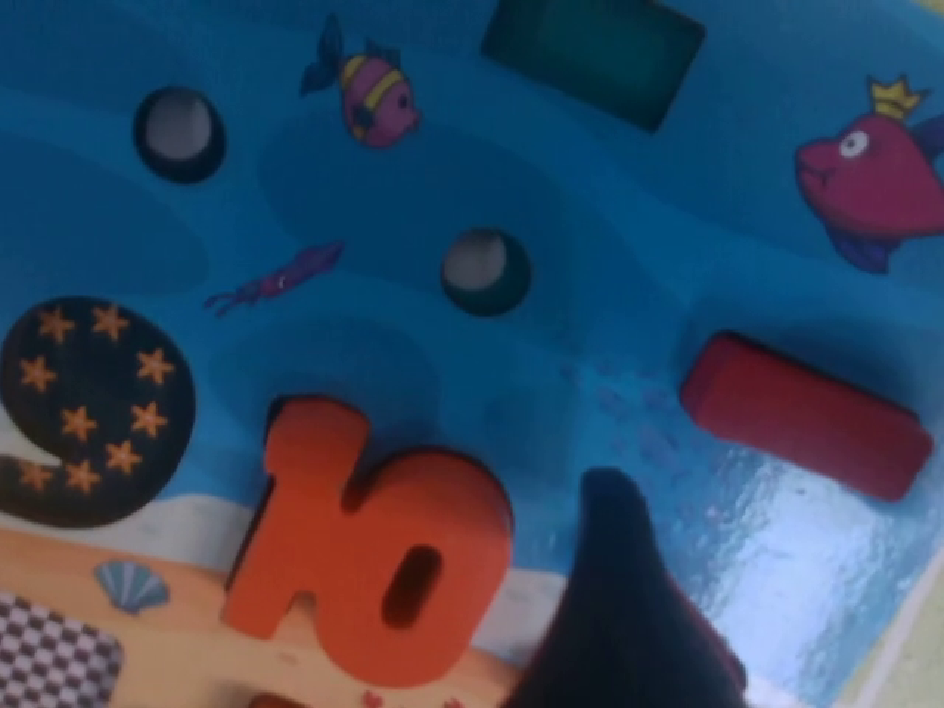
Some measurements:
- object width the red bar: 14 millimeters
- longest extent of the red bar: 35 millimeters
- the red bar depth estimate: 130 millimeters
